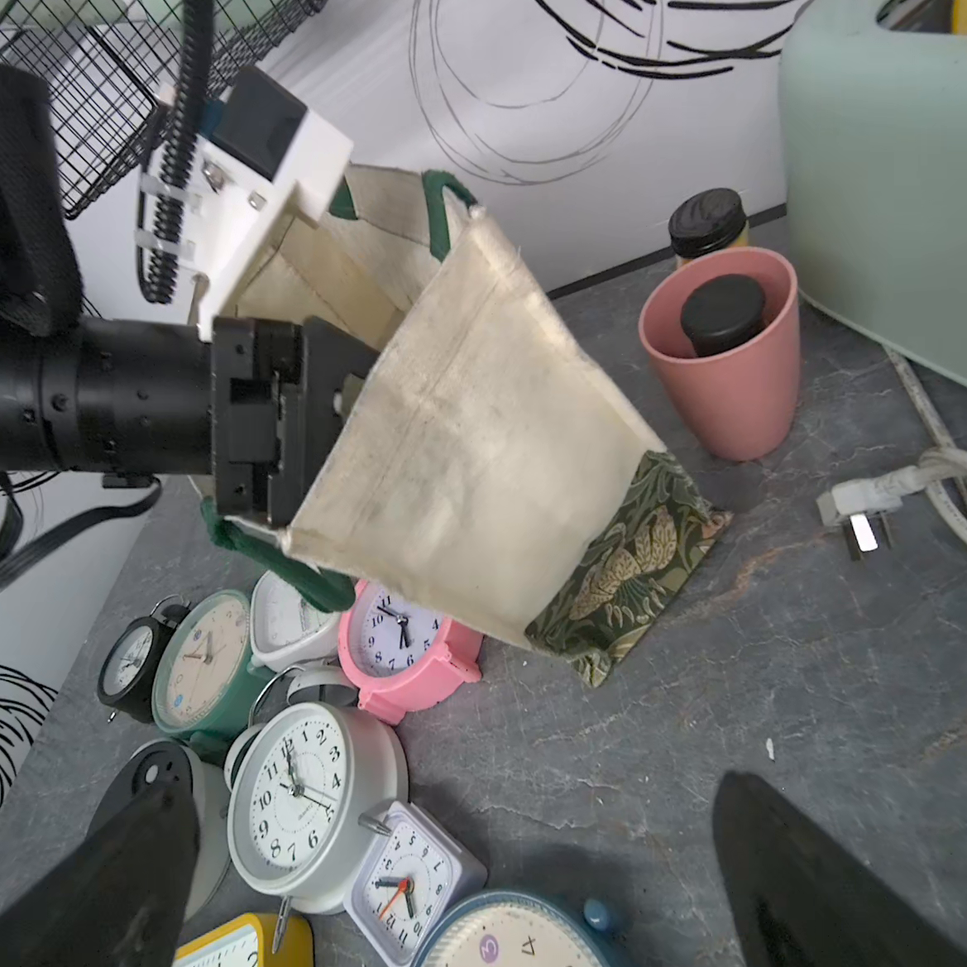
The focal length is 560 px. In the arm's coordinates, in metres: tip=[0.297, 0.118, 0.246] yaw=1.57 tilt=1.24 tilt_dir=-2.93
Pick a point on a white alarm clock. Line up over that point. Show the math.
White alarm clock: at (324, 760)
Where the gripper would land: (734, 930)
Error right in the image: about -0.215 m
Error up in the image: about 0.086 m
Image right, in the arm's axes = (cos(yaw), sin(yaw)) = (cos(1.57), sin(1.57)) = (0.001, 1.000)
Image up, in the arm's axes = (-sin(yaw), cos(yaw)) = (-1.000, 0.001)
Move = error right * image right + error up * image up = -0.215 * (0.001, 1.000) + 0.086 * (-1.000, 0.001) = (-0.086, -0.215) m
Goal = tip + move = (0.297, 0.118) + (-0.086, -0.215) = (0.211, -0.097) m
Distance to move = sqrt((-0.086)^2 + (-0.215)^2) = 0.232 m
Lined up already (within 0.02 m)? 0.232 >= 0.02, so no
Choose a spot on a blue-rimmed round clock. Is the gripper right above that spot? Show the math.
Blue-rimmed round clock: at (506, 939)
Where the gripper would land: (734, 930)
Error right in the image: about -0.098 m
Error up in the image: about -0.002 m
Image right, in the arm's axes = (cos(yaw), sin(yaw)) = (cos(1.57), sin(1.57)) = (0.001, 1.000)
Image up, in the arm's axes = (-sin(yaw), cos(yaw)) = (-1.000, 0.001)
Move = error right * image right + error up * image up = -0.098 * (0.001, 1.000) + (-0.002) * (-1.000, 0.001) = (0.002, -0.098) m
Goal = tip + move = (0.297, 0.118) + (0.002, -0.098) = (0.299, 0.020) m
Distance to move = sqrt(0.002^2 + (-0.098)^2) = 0.098 m
Lined up (within 0.02 m)? 0.098 >= 0.02, so no
